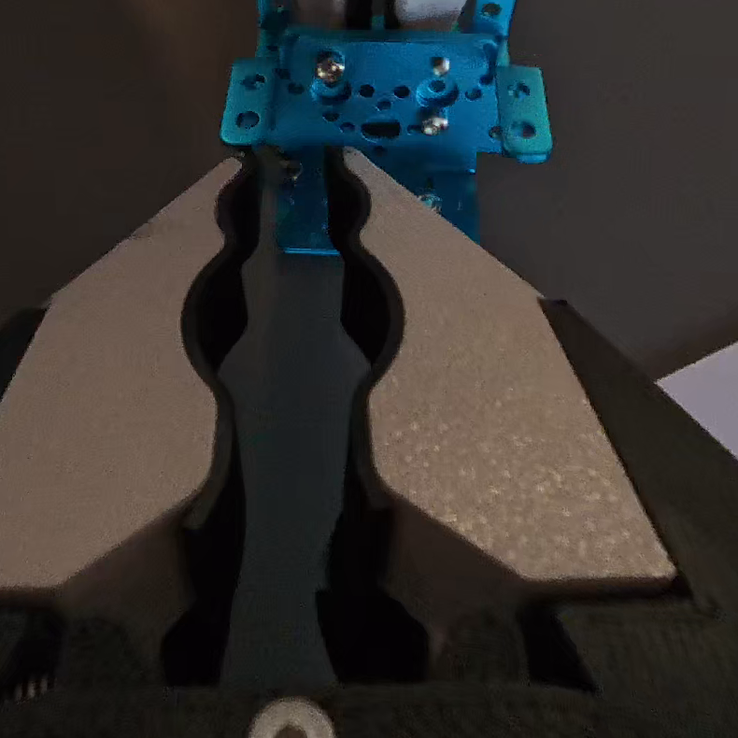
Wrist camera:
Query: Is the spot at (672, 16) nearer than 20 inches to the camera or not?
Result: yes
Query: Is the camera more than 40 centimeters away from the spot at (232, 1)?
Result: no
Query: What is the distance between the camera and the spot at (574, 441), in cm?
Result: approx. 8.2 centimeters
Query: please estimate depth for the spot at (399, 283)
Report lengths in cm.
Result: approx. 9.9 centimeters
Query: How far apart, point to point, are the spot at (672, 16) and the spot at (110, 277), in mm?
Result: approx. 160 millimeters
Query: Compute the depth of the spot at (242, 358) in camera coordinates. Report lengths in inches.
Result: approx. 6.2 inches
